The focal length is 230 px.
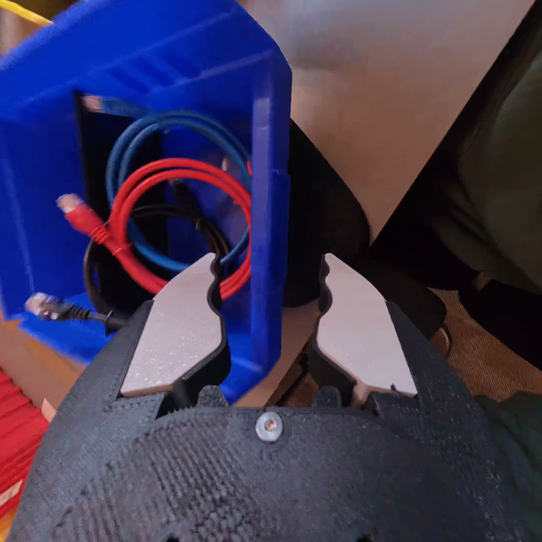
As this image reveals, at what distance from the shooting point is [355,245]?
0.608 feet

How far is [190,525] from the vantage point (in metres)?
0.038

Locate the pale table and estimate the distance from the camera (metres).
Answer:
[381,73], 0.173 metres

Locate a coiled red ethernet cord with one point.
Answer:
(96,231)

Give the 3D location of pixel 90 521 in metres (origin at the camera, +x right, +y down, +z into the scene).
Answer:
(-0.030, 0.042, 0.038)

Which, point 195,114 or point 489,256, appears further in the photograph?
point 489,256

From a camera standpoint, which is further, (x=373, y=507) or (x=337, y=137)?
(x=337, y=137)

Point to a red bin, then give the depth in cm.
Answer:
(17, 425), 38.5 cm

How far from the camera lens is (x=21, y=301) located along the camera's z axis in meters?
0.248

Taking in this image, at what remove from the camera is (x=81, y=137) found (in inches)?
6.65

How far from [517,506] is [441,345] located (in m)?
0.802

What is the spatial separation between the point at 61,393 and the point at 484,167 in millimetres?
624

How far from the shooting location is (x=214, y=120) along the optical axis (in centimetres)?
17.0

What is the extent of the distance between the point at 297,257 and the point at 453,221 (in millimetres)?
169

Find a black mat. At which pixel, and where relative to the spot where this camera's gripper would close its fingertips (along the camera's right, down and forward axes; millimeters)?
[322,220], offset (43, -33, 44)

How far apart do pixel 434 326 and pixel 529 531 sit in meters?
0.160

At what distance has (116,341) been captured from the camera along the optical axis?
7.3 centimetres

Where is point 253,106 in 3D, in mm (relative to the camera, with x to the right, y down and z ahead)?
(-10, -95, 132)

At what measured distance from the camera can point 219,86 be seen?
15.1cm

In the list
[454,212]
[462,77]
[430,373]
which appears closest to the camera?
[430,373]

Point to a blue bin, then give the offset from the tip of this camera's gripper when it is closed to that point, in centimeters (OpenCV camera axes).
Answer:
(268, 205), offset (-0.1, -3.1, -0.6)

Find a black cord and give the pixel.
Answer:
[58,308]

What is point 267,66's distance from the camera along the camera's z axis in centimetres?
12.4
